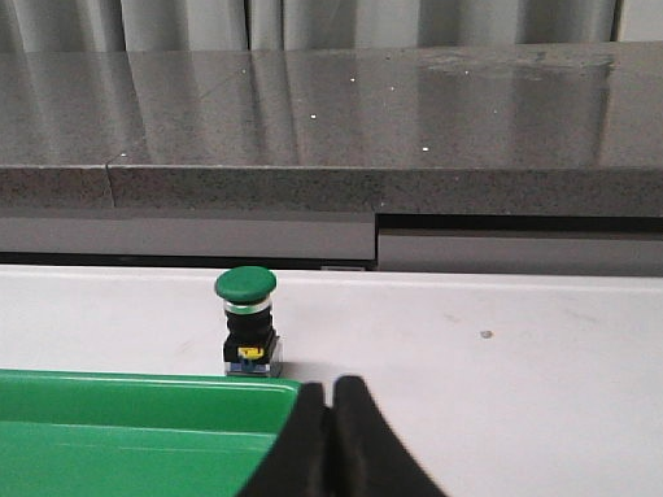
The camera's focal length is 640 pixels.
Taking depth into account, the green button at (x=245, y=325) and the surface at (x=614, y=475) are 221 mm apart.
The surface at (x=614, y=475) lies at roughly 345 mm from the camera.
The distance between the lens and the green button at (x=245, y=325) is 389 mm.
The camera's distance to the surface at (x=232, y=366) is greater than its distance to the surface at (x=327, y=456) by 315 mm.
Going straight from the surface at (x=232, y=366) to the surface at (x=619, y=401) covers 241 mm.
In this image, the depth of the surface at (x=619, y=401) is roughly 398 mm.
The estimated distance from the surface at (x=327, y=456) to the surface at (x=192, y=161) is 478 mm.
The range from the camera to the surface at (x=192, y=161) is 538 mm.
